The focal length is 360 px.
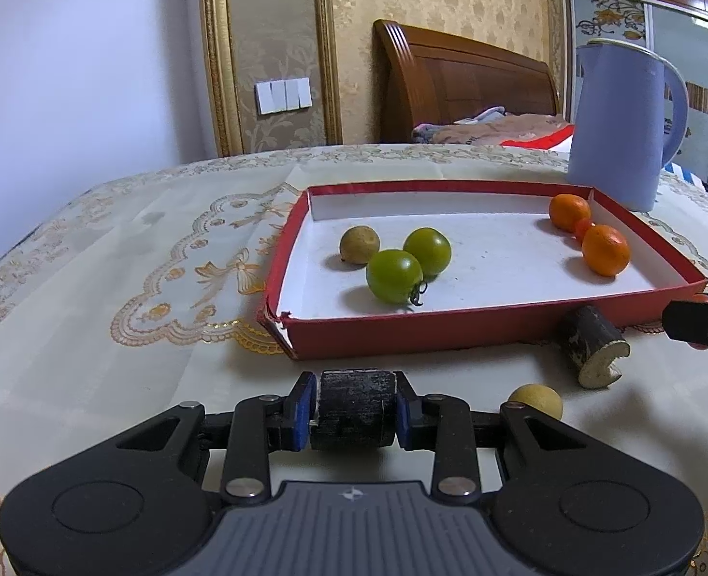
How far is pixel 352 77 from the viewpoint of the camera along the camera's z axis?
3.495ft

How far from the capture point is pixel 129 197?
0.498 m

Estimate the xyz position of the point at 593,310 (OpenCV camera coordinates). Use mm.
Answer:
(132, 12, 168)

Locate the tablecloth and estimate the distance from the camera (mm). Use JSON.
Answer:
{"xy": [114, 310], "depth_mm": 241}

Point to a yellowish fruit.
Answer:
(537, 401)

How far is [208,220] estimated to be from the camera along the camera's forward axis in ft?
1.218

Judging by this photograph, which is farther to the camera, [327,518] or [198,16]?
[198,16]

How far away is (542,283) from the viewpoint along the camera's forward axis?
0.241 metres

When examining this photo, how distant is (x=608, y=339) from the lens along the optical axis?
0.147m

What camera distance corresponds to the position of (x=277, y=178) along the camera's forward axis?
1.576 feet

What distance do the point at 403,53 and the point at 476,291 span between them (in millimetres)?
1165

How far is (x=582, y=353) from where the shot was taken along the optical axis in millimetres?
155

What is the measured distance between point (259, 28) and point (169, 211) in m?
0.683

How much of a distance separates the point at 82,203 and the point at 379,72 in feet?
3.432

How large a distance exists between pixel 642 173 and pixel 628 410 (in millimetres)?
388

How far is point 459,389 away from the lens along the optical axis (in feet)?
0.560

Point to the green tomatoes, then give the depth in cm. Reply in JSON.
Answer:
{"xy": [395, 275], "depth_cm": 21.6}

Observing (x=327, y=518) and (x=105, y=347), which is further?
(x=105, y=347)

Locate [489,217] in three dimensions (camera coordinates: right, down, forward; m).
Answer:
(0.132, -0.069, 0.333)

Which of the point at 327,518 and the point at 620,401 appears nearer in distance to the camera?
the point at 327,518
